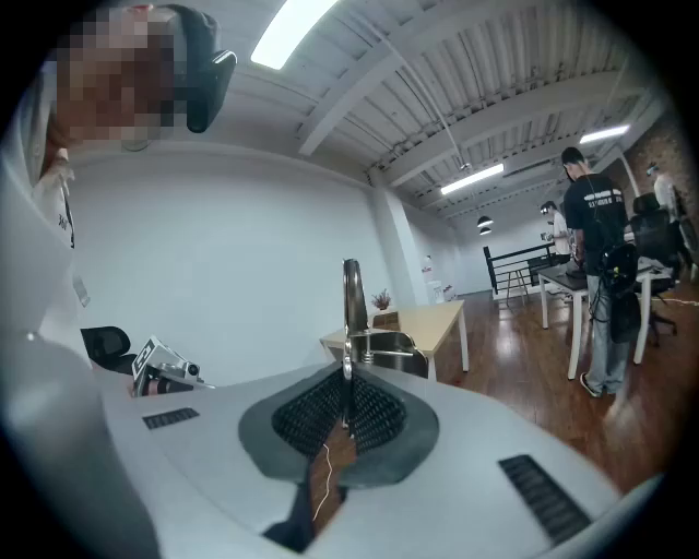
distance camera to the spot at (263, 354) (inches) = 42.4
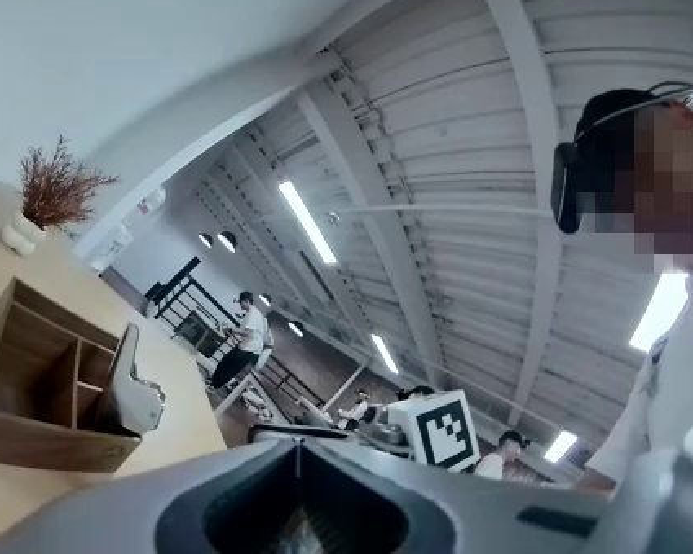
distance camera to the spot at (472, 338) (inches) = 116.1
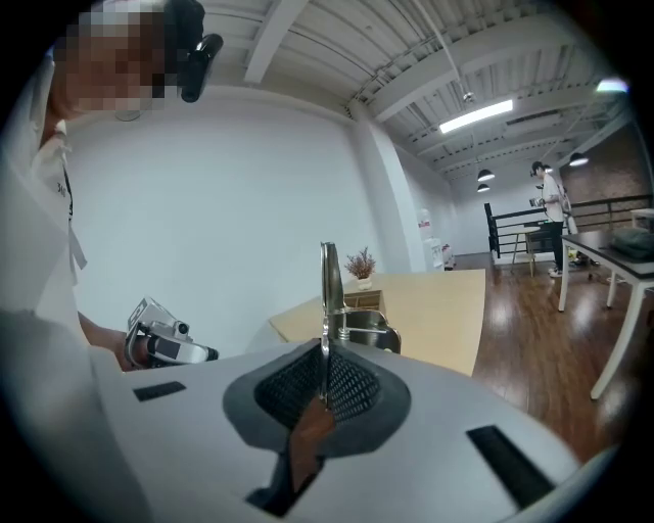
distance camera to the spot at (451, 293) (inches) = 22.2
